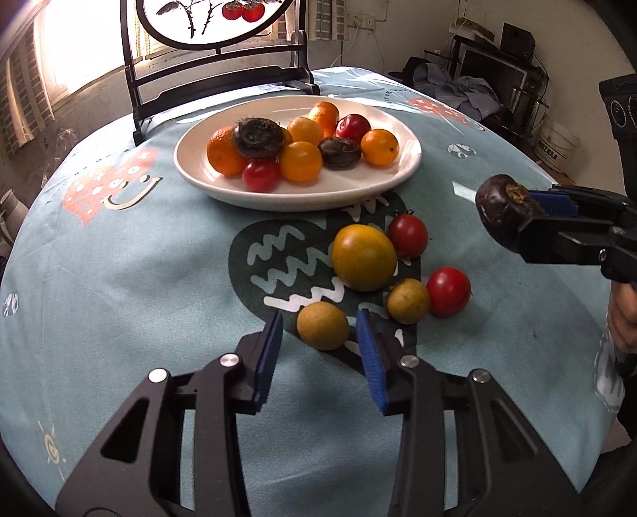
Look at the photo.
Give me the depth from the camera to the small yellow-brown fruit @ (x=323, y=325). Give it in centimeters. 11.7 centimeters
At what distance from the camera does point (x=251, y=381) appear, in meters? 0.071 meters
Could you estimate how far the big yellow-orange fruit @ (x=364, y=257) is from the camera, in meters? 0.134 meters
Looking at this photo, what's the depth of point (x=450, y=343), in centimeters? 12.9 centimeters
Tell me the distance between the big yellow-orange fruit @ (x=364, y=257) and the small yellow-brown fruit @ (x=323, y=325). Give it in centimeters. 4.4 centimeters
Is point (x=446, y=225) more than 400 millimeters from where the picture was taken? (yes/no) no
